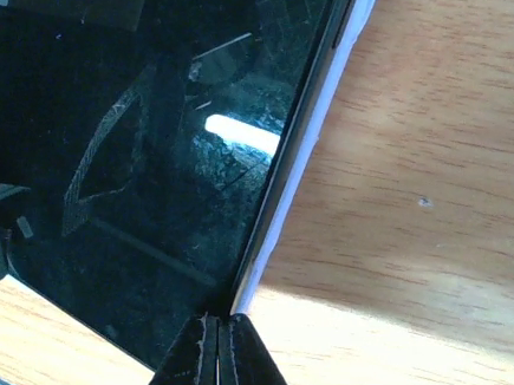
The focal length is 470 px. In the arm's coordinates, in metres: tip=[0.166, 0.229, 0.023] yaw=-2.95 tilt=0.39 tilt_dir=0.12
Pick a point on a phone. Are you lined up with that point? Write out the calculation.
Phone: pixel (135, 129)
Spot straight below the gripper: (227, 319)
Gap right in the picture ~ -0.021 m
Gap up in the picture ~ 0.041 m
Picture right, in the arm's axes = (cos(yaw), sin(yaw)) = (cos(-2.95), sin(-2.95)) = (-0.982, -0.190)
Picture up, in the arm's axes = (-sin(yaw), cos(yaw)) = (0.190, -0.982)
Move = gap right * picture right + gap up * picture up = -0.021 * (-0.982, -0.190) + 0.041 * (0.190, -0.982) = (0.028, -0.036) m
Target = tip + move = (0.166, 0.229) + (0.028, -0.036) = (0.194, 0.193) m
Distance to move = sqrt(0.028**2 + (-0.036)**2) = 0.046 m
Lined up (within 0.02 m)? 0.046 >= 0.02, so no
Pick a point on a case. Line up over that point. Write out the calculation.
Case: pixel (323, 105)
Spot straight below the gripper: (227, 319)
Gap right in the picture ~ 0.014 m
Gap up in the picture ~ 0.047 m
Picture right, in the arm's axes = (cos(yaw), sin(yaw)) = (cos(-2.95), sin(-2.95)) = (-0.982, -0.190)
Picture up, in the arm's axes = (-sin(yaw), cos(yaw)) = (0.190, -0.982)
Move = gap right * picture right + gap up * picture up = 0.014 * (-0.982, -0.190) + 0.047 * (0.190, -0.982) = (-0.005, -0.049) m
Target = tip + move = (0.166, 0.229) + (-0.005, -0.049) = (0.161, 0.180) m
Distance to move = sqrt((-0.005)**2 + (-0.049)**2) = 0.049 m
Already lined up (within 0.02 m)? 0.049 >= 0.02, so no
